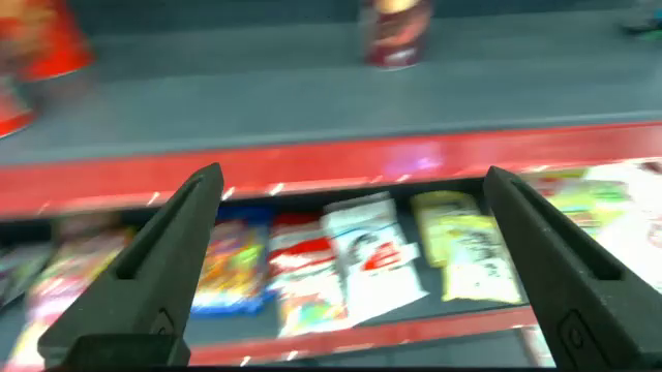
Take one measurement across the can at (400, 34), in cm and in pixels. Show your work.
Real size ≈ 6.3 cm
Edge pixels: (368, 34), (424, 34)
Apparent size = 424 - 368 = 56 px
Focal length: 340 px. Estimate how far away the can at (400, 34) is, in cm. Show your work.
Distance = focal length · real size / apparent size = 340 · 6.3 / 56 = 38.2 cm
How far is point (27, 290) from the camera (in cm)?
67.2
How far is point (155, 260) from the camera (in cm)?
8.2
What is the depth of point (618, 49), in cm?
44.0
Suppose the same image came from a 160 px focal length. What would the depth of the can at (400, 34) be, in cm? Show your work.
Distance = focal length · real size / apparent size = 160 · 6.3 / 56 = 18.0 cm
